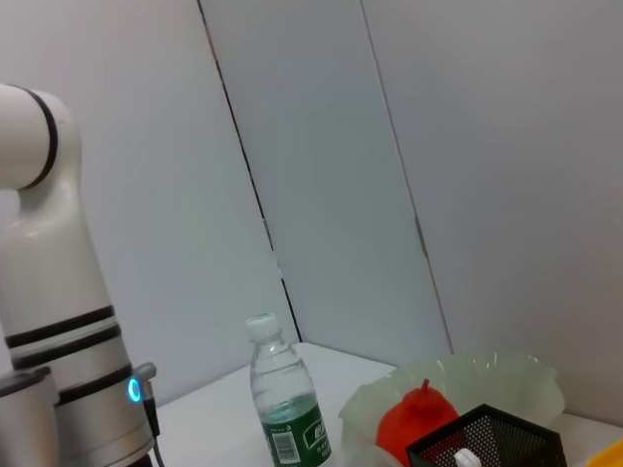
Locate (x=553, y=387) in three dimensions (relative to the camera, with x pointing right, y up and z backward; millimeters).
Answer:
(219, -140, -548)

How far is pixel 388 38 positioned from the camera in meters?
0.656

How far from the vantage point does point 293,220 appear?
3.179ft

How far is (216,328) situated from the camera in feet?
3.329

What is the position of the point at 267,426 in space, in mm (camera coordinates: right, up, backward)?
(-42, -187, -584)

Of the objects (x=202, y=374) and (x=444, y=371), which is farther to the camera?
(x=202, y=374)

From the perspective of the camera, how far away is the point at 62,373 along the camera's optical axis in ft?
1.319

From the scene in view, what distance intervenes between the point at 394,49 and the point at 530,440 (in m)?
0.424

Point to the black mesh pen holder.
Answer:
[488, 445]

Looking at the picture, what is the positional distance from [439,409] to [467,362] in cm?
12.1

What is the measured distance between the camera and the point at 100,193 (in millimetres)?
924

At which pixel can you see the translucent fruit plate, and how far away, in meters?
[498,378], 0.639 meters

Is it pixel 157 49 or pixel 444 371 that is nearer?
pixel 444 371

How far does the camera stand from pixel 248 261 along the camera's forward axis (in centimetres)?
104.0

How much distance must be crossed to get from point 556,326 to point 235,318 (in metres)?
0.580

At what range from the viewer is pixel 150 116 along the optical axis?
96.5 cm

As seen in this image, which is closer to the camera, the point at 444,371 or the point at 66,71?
the point at 444,371

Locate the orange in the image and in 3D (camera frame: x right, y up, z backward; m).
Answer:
(414,419), at (0.095, -0.172, -0.558)

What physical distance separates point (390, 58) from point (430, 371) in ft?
1.155

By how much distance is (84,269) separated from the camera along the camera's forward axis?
42.3cm

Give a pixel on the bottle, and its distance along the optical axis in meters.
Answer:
[284,415], 0.576 meters
